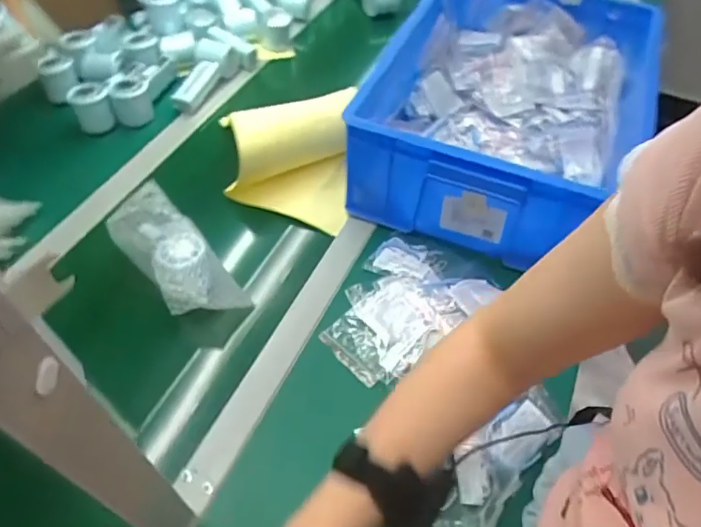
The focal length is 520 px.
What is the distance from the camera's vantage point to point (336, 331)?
24.40 inches

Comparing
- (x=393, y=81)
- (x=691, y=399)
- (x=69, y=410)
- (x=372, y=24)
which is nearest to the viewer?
(x=691, y=399)

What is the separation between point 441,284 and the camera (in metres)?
0.642

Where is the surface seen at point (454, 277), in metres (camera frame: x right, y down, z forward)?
(0.129, 0.017, 0.652)

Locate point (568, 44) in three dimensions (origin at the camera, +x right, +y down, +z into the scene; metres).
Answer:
(0.361, -0.362, 0.868)

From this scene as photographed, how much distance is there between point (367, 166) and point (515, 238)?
0.205 metres

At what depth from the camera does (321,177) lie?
2.496 feet

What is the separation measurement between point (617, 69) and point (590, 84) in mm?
44

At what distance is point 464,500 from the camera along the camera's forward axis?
50.3cm

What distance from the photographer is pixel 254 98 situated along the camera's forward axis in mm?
1004

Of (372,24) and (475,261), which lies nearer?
(475,261)

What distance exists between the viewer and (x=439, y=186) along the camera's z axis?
61.9cm

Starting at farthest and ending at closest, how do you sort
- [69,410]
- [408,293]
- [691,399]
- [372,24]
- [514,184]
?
[372,24] > [408,293] > [514,184] > [69,410] > [691,399]

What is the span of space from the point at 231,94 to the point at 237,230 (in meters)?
0.321

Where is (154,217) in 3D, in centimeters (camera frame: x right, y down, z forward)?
(-24.2, -5.6, 64.5)

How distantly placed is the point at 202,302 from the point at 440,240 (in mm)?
319

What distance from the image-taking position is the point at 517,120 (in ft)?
2.654

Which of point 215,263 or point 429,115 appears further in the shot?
point 429,115

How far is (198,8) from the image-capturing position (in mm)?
982

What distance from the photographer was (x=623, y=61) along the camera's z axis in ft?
2.623

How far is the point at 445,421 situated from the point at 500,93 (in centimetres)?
60.5

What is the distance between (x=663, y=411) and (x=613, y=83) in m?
0.728

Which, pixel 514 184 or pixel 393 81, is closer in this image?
pixel 514 184
